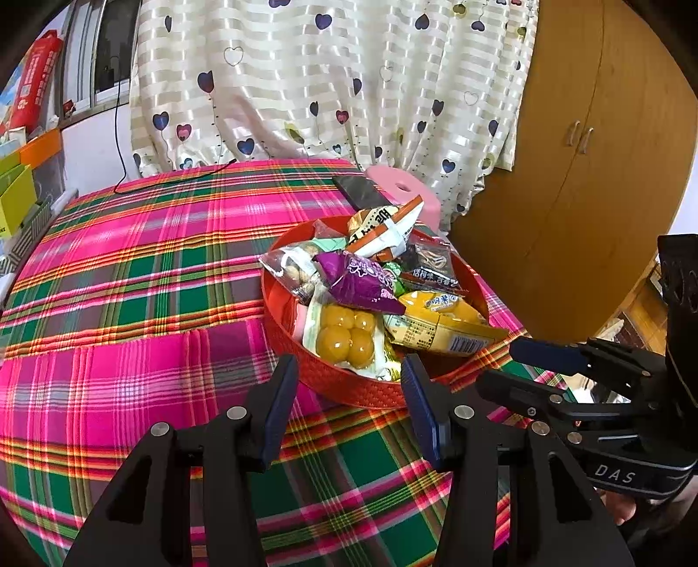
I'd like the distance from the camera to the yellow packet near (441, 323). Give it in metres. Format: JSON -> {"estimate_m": 0.188}
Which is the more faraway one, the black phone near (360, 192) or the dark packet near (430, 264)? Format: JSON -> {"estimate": "black phone"}
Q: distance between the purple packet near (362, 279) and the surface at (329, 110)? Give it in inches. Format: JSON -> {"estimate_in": 27.3}
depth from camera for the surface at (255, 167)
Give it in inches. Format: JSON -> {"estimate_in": 21.4}
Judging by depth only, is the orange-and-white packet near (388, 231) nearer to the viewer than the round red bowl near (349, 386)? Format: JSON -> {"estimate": false}
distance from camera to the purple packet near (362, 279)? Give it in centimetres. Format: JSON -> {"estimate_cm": 18.8}
